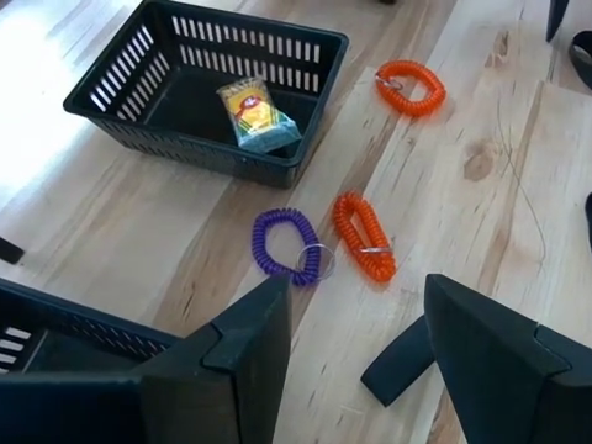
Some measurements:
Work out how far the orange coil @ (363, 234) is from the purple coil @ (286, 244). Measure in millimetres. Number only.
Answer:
50
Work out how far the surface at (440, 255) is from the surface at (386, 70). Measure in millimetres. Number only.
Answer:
159
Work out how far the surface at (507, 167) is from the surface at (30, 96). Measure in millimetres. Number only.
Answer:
376
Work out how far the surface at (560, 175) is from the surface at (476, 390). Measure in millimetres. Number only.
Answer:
252
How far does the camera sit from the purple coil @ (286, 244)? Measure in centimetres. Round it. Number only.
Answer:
26
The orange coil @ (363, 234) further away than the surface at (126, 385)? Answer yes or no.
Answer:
Yes
